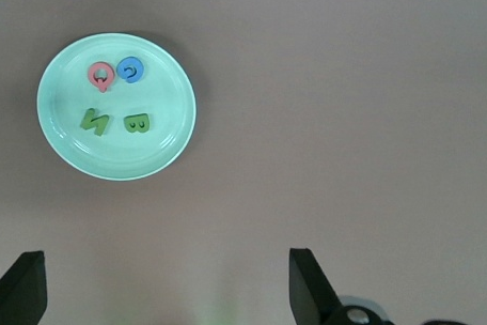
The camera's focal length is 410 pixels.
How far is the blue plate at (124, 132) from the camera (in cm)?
51.4
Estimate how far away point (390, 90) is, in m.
0.546
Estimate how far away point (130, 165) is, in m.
0.561
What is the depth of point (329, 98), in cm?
54.8
